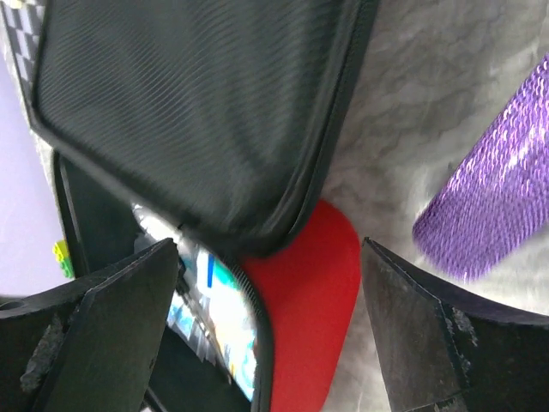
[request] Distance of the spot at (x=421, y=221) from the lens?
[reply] 15.2 cm
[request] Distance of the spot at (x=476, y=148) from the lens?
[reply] 12.8 cm
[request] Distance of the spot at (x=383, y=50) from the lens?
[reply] 16.5 cm
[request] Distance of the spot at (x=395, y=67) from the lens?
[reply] 16.3 cm
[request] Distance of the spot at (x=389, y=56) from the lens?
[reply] 16.4 cm
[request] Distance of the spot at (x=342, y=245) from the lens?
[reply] 19.5 cm
